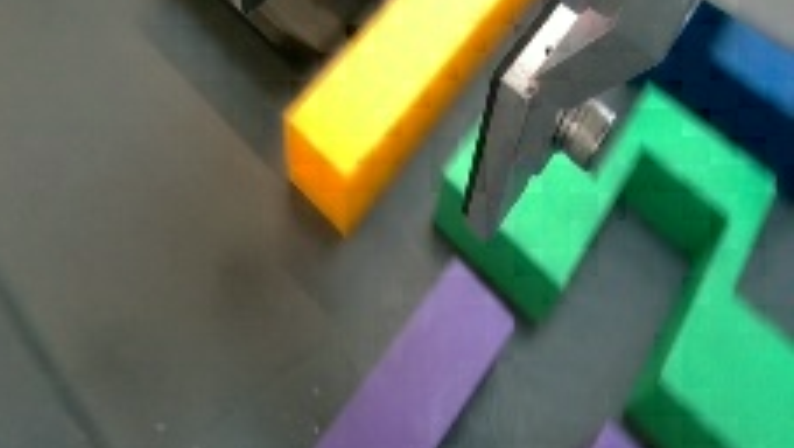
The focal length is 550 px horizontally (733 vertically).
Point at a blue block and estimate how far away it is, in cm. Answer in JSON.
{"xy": [725, 68], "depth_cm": 26.1}
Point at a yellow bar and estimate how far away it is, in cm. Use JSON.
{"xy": [351, 131], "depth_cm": 23.8}
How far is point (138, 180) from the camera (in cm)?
27.1
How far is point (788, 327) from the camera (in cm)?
24.2
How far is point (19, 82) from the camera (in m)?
0.297
